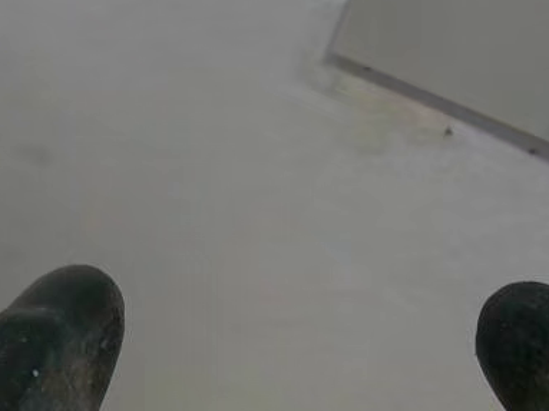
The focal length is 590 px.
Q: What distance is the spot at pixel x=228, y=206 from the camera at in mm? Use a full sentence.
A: Seen from the camera, the spot at pixel x=228, y=206 lies at a depth of 448 millimetres.
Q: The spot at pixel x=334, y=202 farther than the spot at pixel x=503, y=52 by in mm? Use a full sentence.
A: The front-to-back separation from the spot at pixel x=503, y=52 back to the spot at pixel x=334, y=202 is 62 millimetres.
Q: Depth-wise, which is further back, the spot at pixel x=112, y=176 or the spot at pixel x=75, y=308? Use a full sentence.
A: Measured from the camera, the farther of the spot at pixel x=112, y=176 and the spot at pixel x=75, y=308 is the spot at pixel x=112, y=176.
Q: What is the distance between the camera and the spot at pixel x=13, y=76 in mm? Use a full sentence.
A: The z-distance from the camera to the spot at pixel x=13, y=76 is 469 millimetres.
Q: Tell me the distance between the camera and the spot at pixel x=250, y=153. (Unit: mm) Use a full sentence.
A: Relative to the camera, the spot at pixel x=250, y=153 sits at a depth of 430 millimetres.
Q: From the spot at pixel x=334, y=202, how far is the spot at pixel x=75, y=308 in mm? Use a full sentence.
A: The straight-line distance between the spot at pixel x=334, y=202 and the spot at pixel x=75, y=308 is 347 millimetres.
